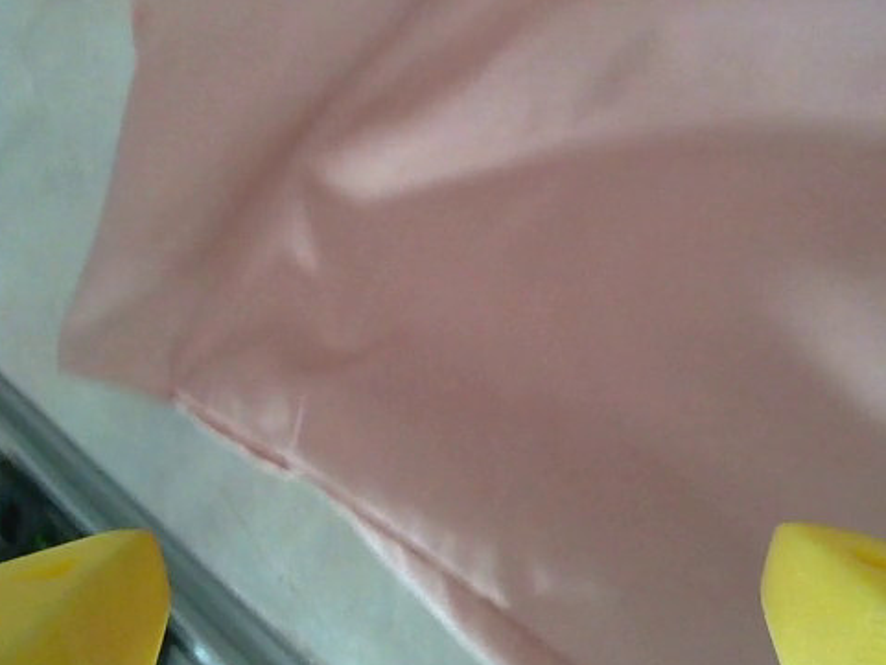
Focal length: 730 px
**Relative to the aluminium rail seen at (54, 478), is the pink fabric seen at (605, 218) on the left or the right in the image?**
right

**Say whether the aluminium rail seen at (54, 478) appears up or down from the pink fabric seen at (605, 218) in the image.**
down

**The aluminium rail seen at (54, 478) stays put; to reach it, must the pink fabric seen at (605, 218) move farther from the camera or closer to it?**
farther

